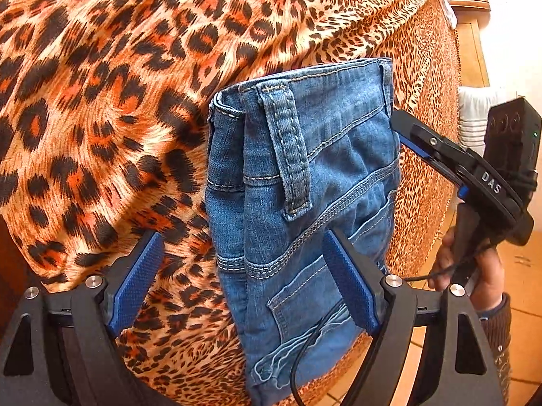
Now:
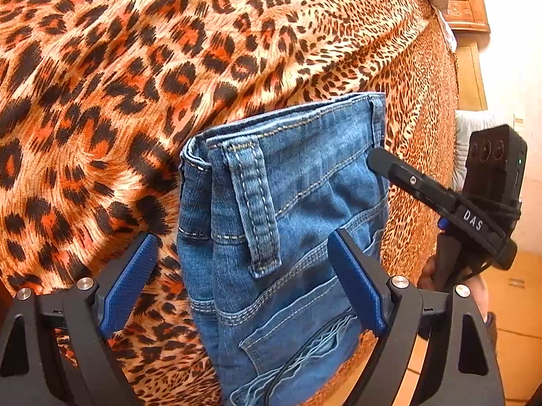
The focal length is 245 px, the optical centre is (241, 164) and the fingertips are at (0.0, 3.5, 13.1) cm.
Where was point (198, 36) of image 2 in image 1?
[218, 2]
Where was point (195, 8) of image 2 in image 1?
out of view
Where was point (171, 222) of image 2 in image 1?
[199, 178]
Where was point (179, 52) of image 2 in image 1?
[202, 16]
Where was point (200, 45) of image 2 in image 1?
[221, 9]
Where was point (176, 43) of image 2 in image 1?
[199, 8]
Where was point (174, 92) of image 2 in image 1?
[200, 51]
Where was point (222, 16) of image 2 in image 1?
out of view
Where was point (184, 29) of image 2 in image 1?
out of view
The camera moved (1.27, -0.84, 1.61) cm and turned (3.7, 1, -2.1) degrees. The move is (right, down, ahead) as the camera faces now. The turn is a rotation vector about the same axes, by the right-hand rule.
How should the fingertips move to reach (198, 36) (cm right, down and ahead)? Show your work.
In image 1: (218, 2)
Lens distortion: too large to triangulate
Depth by eye: about 11.7 cm
Right of the camera: about -2.3 cm
Down from the camera: about -6.9 cm
From the fingertips = (right, down, depth) - fingertips = (-2.3, -6.9, 11.7) - (0.0, 3.5, 13.1) = (-2.3, -10.4, -1.4) cm
Between the fingers? no
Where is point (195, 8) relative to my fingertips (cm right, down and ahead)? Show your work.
In image 1: out of view, so can't triangulate
Depth by eye: about 11.3 cm
Right of the camera: about -2.5 cm
Down from the camera: about -8.6 cm
From the fingertips = (right, down, depth) - fingertips = (-2.5, -8.6, 11.3) - (0.0, 3.5, 13.1) = (-2.5, -12.1, -1.8) cm
Between the fingers? no
